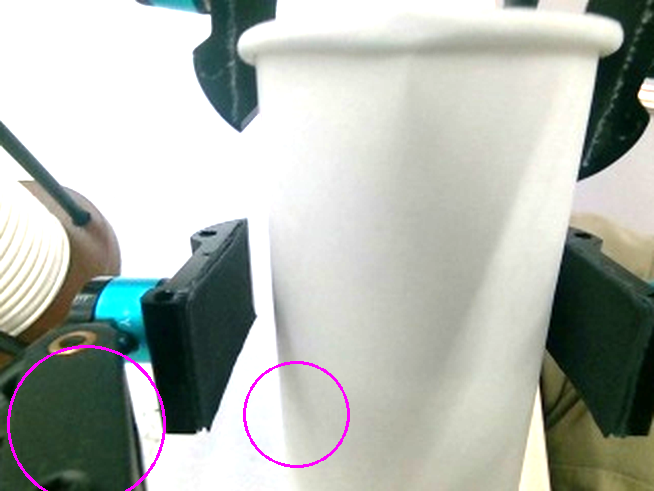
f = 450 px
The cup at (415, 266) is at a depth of sixty-one millimetres.
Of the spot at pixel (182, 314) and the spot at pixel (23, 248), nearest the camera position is the spot at pixel (182, 314).
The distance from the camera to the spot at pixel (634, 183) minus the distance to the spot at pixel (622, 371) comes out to nine hundred ninety millimetres.
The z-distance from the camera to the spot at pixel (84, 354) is sixty-two millimetres.
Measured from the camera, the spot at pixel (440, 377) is sixty-nine millimetres away.
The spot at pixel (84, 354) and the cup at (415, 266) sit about forty-seven millimetres from each other.
